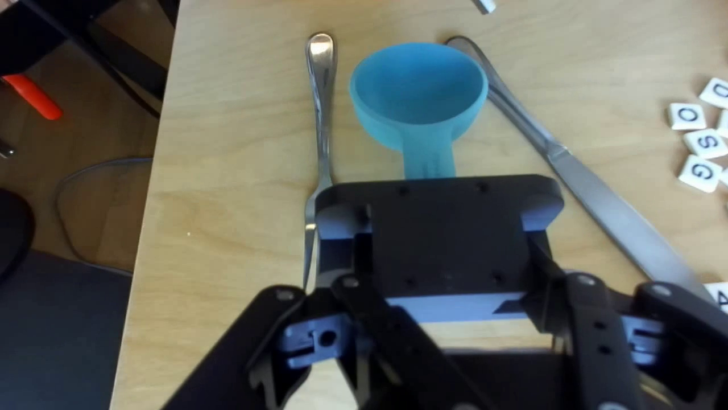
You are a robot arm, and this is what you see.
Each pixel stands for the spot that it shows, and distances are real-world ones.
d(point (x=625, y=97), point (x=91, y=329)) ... 1162 millimeters
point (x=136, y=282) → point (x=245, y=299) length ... 67 millimeters
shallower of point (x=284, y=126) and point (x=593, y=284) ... Point (x=593, y=284)
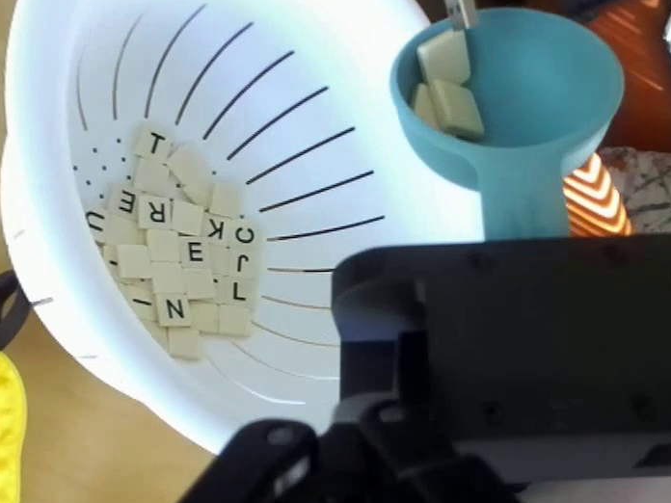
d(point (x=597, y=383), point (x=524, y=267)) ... 30 millimeters
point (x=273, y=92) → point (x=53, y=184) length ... 204 millimeters
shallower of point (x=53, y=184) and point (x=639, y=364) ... Point (x=639, y=364)
